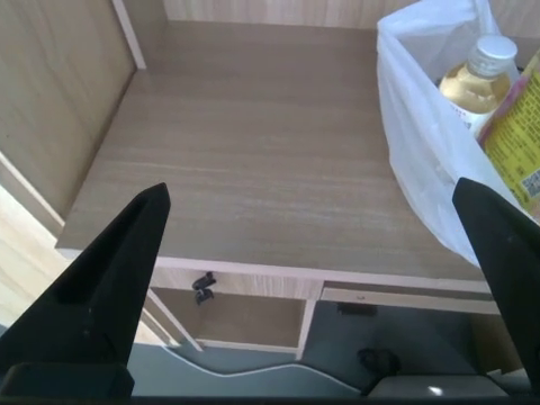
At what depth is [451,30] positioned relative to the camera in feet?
1.55

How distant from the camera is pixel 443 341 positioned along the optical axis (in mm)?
1014

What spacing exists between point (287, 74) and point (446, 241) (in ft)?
1.15

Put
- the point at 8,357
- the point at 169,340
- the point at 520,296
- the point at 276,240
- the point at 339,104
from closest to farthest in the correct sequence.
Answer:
the point at 8,357, the point at 520,296, the point at 276,240, the point at 339,104, the point at 169,340

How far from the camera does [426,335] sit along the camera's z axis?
3.362ft

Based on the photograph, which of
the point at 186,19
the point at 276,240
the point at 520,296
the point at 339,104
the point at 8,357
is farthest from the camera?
the point at 186,19

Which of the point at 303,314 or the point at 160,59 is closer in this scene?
the point at 160,59

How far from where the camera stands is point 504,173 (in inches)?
15.12

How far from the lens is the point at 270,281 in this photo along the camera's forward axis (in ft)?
1.58

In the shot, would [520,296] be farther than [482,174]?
No

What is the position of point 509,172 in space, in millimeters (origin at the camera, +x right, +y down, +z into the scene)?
(249, -31, 381)

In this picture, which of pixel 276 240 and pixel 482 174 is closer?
pixel 482 174

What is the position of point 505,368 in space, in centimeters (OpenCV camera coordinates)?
(56.3, 39.6, 86.3)

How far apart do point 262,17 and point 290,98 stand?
19.7cm

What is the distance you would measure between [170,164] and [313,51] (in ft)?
1.05

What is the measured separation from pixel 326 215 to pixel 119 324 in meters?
0.36

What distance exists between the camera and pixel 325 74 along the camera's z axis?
58.5 cm

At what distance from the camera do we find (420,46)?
0.48 metres

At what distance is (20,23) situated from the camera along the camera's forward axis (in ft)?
1.18

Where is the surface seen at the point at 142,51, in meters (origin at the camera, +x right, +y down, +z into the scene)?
(-0.194, -0.230, 0.568)

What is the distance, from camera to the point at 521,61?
0.60m

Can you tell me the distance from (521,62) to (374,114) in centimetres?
28.5

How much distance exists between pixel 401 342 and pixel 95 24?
1.01m
